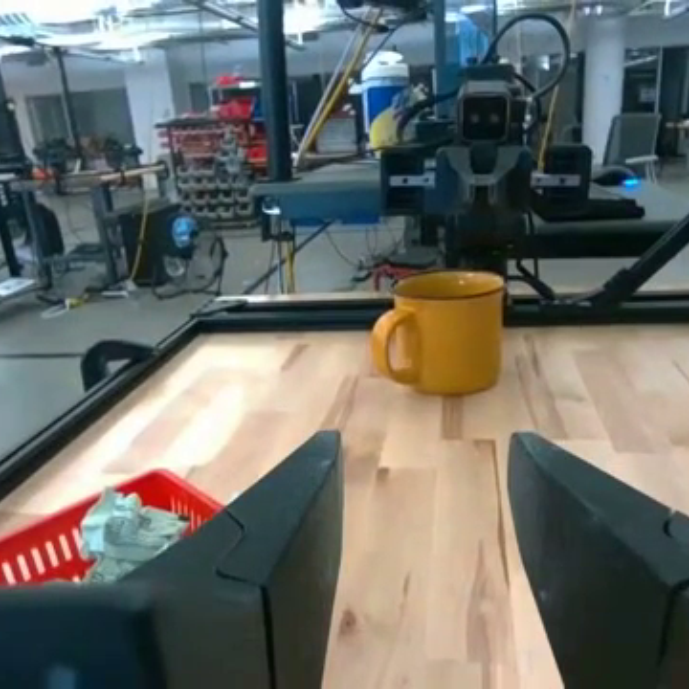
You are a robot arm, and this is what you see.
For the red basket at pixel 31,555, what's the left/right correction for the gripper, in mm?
200 left
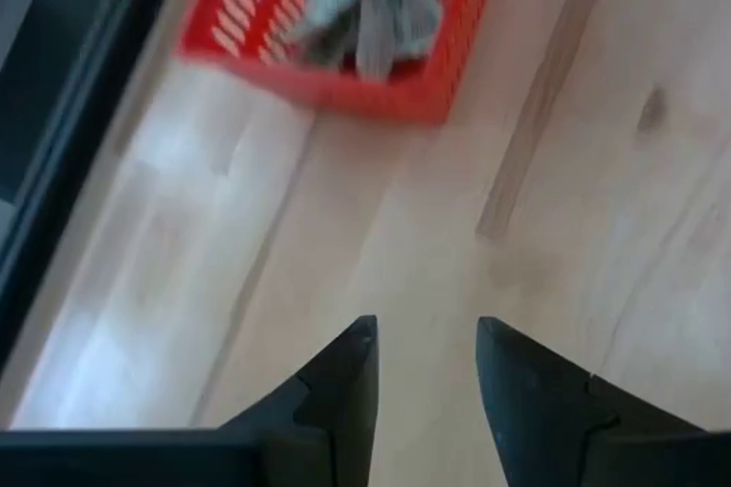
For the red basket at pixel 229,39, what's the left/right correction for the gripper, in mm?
79 left
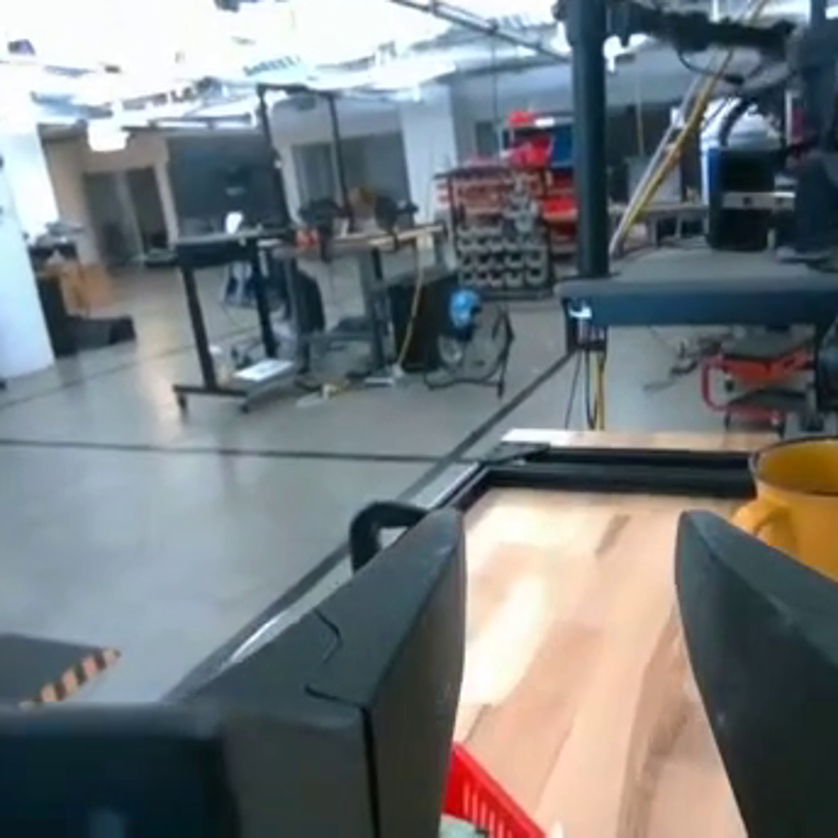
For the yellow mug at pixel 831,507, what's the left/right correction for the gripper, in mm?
194 right
